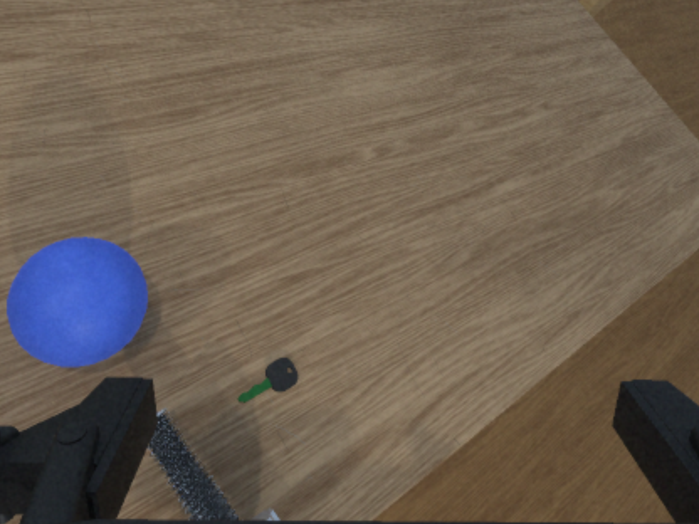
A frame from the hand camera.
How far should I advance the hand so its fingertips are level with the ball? 132 mm.
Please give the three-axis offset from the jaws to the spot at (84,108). 189 mm to the left, then 8 mm up, then 288 mm forward.
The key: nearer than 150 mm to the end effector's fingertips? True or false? False.
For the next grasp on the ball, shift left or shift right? Left.
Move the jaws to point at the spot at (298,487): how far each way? 32 mm to the left, then 187 mm down.
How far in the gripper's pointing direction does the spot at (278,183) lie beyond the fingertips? 304 mm.
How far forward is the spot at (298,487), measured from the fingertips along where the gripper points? 149 mm.
